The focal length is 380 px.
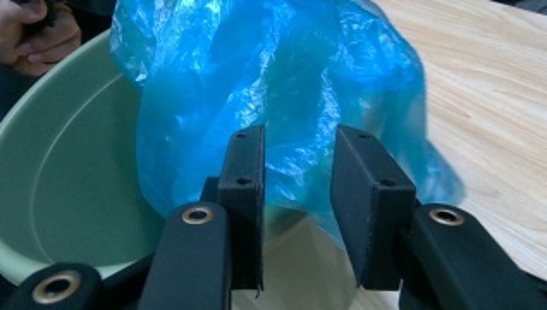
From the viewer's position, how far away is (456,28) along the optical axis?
478mm

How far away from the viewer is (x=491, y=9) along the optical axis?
1.589ft

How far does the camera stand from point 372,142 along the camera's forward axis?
9.5cm

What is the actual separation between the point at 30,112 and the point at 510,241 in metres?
0.35

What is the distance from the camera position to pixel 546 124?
352 millimetres

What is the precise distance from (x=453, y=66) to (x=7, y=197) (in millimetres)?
442

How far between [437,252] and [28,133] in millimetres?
227

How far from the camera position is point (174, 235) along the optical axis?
6.4cm

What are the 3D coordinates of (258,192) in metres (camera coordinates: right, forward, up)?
(-0.003, 0.074, -0.007)

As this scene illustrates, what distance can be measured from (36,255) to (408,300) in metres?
0.18

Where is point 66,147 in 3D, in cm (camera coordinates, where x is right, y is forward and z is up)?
(-13.1, 23.2, 0.5)

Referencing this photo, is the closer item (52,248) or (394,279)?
(394,279)

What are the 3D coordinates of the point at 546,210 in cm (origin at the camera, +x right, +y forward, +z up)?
(21.4, 30.0, -4.4)

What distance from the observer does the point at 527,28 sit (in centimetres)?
44.4

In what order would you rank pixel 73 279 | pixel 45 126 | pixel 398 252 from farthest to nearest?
pixel 45 126
pixel 398 252
pixel 73 279

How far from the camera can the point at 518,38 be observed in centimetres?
43.6

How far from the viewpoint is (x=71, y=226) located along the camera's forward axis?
21.8 centimetres

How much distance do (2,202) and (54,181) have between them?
38 mm

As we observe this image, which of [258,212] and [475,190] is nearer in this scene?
[258,212]

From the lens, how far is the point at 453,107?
15.49 inches

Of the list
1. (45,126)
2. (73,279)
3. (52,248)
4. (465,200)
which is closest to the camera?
(73,279)

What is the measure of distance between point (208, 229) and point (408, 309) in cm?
4.0

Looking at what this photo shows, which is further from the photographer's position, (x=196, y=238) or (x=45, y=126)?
(x=45, y=126)
